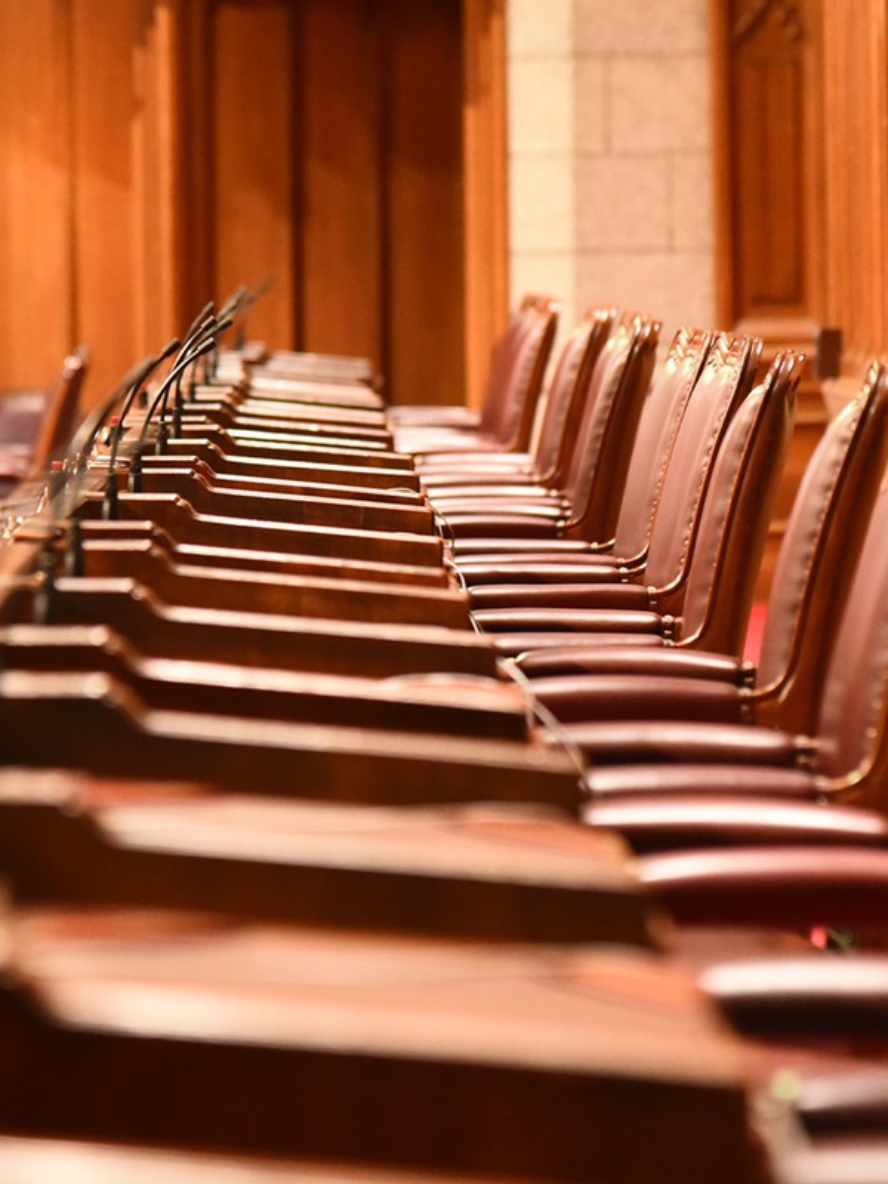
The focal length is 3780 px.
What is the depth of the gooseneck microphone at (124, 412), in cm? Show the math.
Edge pixels: (171, 339), (104, 518)
Actual size parallel to the image plane: about 24.9 cm
Apparent size = sqrt((171 - 104)^2 + (518 - 339)^2) = 191 px
Distance = focal length * actual size / apparent size = 3780 * 24.9 / 191 = 492.8 cm
